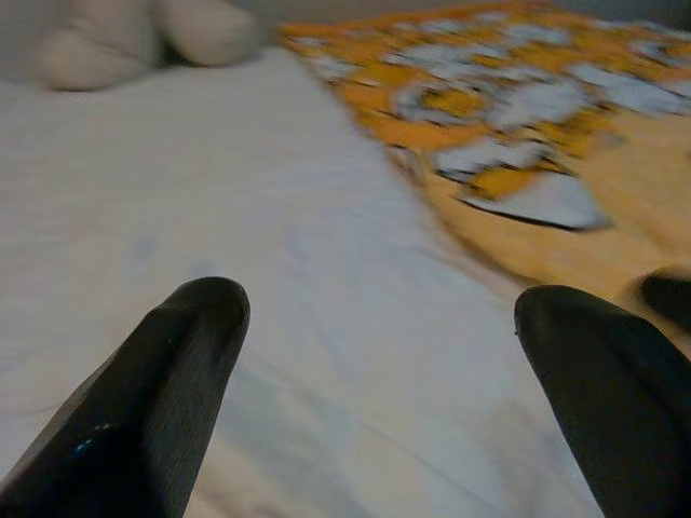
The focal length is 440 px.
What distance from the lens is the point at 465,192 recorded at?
45.5cm

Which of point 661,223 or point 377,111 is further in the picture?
point 377,111

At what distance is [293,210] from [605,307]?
0.416 metres

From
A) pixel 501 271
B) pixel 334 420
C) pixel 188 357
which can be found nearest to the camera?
pixel 188 357

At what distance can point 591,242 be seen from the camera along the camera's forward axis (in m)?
0.361

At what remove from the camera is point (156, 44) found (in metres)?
0.985

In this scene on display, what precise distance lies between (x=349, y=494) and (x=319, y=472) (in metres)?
0.021

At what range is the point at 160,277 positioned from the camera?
1.314 ft

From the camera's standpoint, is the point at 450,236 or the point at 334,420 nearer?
the point at 334,420

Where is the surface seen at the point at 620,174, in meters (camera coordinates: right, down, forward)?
(0.286, -0.090, 0.461)

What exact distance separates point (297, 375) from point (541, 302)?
23.3 centimetres

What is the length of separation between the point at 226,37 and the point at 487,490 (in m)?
1.009

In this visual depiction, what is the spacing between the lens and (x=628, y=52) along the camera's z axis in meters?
0.818

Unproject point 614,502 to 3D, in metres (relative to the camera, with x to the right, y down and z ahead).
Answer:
(0.043, 0.039, 0.071)

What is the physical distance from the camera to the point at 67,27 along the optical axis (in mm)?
938

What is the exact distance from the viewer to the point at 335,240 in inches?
16.91

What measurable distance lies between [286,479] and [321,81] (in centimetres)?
76.4

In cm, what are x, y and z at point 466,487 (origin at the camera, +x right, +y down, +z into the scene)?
(6.4, 12.5, 24.0)

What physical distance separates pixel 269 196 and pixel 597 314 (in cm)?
45.7

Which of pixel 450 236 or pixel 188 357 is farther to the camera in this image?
pixel 450 236

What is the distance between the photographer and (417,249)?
407 millimetres

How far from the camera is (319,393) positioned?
0.291 metres

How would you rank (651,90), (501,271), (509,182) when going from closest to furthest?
1. (501,271)
2. (509,182)
3. (651,90)
